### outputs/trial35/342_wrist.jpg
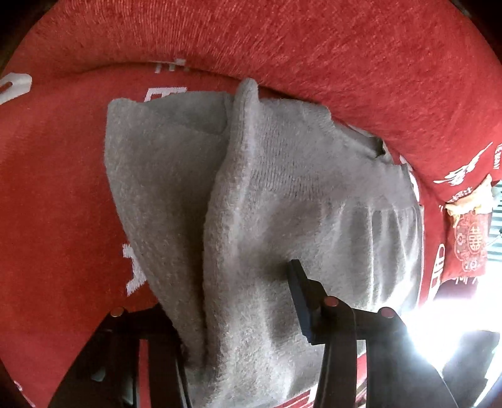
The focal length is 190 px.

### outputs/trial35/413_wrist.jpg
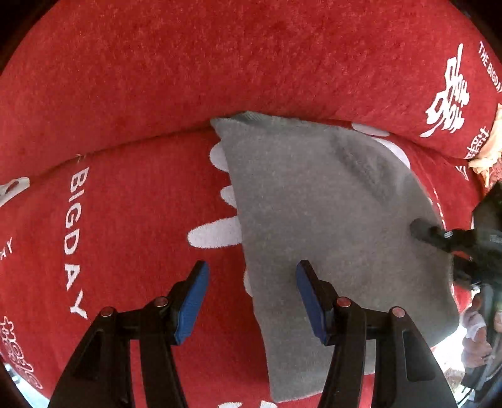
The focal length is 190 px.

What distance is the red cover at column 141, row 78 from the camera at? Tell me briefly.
I'd say 11.8 centimetres.
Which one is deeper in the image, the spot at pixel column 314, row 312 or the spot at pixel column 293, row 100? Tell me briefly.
The spot at pixel column 293, row 100 sits farther back.
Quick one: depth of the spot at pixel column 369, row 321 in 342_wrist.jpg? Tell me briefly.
Close to 6.2 centimetres.
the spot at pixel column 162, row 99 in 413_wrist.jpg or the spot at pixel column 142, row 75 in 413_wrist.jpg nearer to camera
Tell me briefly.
The spot at pixel column 142, row 75 in 413_wrist.jpg is nearer.
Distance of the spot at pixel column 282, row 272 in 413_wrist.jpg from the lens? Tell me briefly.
Somewhere near 15.1 centimetres.
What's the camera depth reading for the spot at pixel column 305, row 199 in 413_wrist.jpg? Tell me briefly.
Somewhere near 17.6 centimetres.
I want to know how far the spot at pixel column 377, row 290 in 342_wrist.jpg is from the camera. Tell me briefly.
18.8 centimetres or so.
